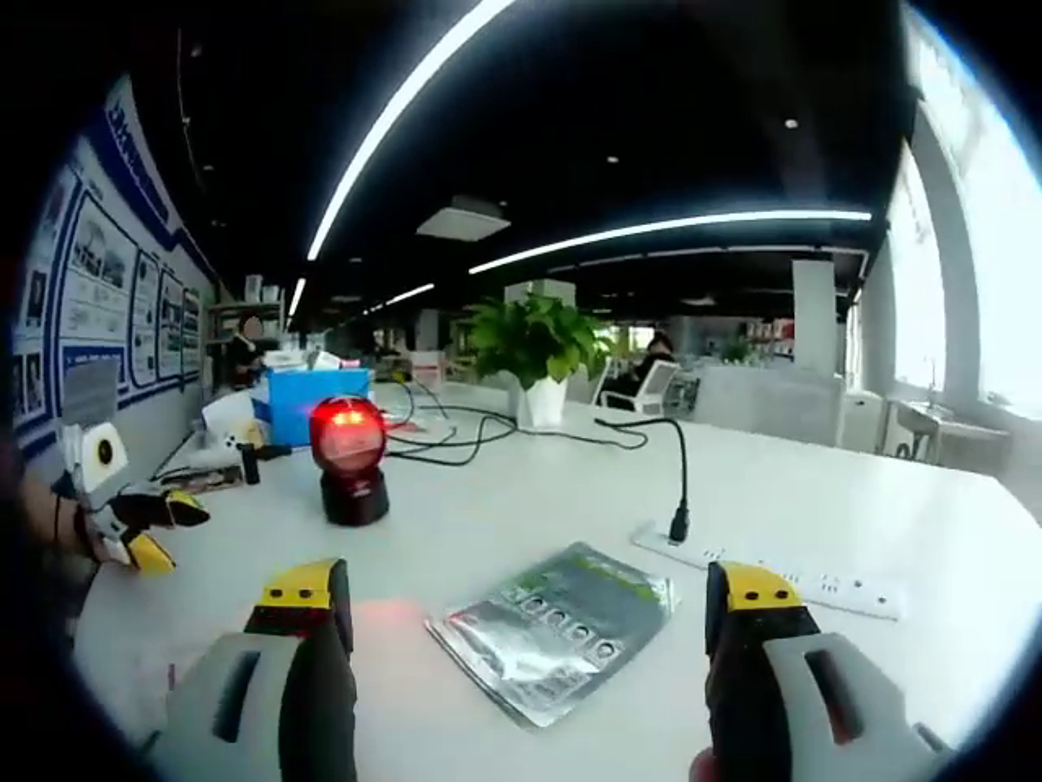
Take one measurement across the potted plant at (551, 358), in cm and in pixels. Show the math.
Physical span ≈ 30.4 cm
Endpoints: (475, 368), (608, 352)
Apparent span = √((608 − 475)² + (368 − 352)²) = 134 px
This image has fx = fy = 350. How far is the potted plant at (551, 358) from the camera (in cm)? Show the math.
Distance from the camera = focal length × physical span / apparent span = 350 × 30.4 / 134 = 79.4 cm
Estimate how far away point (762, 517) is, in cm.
33.7
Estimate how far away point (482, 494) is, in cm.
42.8
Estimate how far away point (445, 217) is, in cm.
354.5
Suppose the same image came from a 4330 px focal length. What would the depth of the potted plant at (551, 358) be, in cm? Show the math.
Distance from the camera = focal length × physical span / apparent span = 4330 × 30.4 / 134 = 982.3 cm
